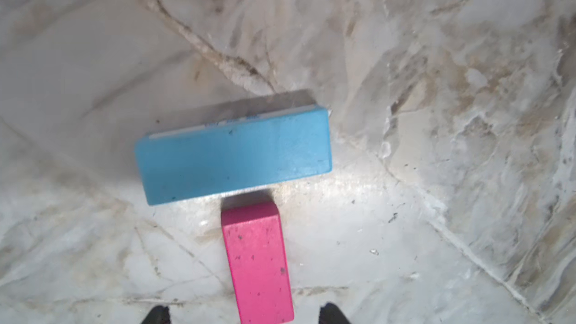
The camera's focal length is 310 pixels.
1. What is the depth gap between the gripper fingertips and the pink block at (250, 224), along the approach direction only?
1. 0.051 m 2. 0.084 m
1. 0.051 m
2. If the jaws kept going straight ahead, would they pass within 0.02 m of the pink block?
1. No 2. Yes
2. Yes
